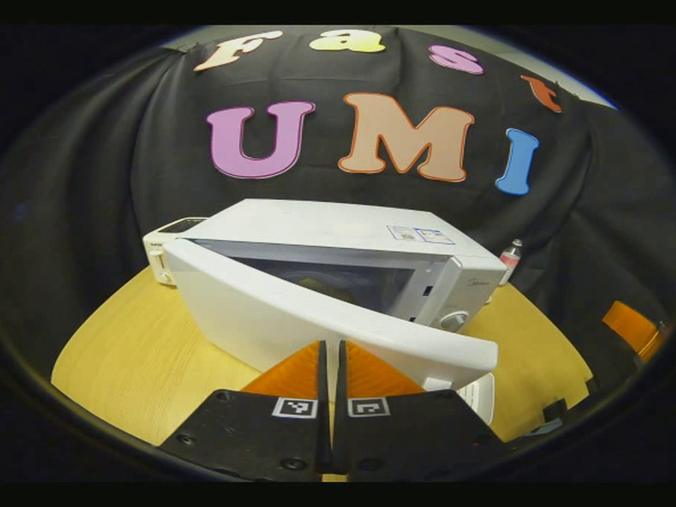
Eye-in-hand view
Prompt: Which of the surface at (270, 289) and the surface at (320, 358) is the camera farther from? Tell me briefly.
Response: That would be the surface at (270, 289).

Prompt: i need the depth for the surface at (512, 237)
Tell me briefly.
Response: Its depth is about 64.5 centimeters.

Prompt: In this picture, how far from the camera is the surface at (190, 369)? Tell me briefly.
Response: Depth: 28.2 centimeters.

Prompt: What distance is the surface at (432, 184) from the camera at? Tell me briefly.
Response: Roughly 58.4 centimeters.

Prompt: Is the surface at (340, 323) farther from the camera than the surface at (177, 346)?
Response: nope

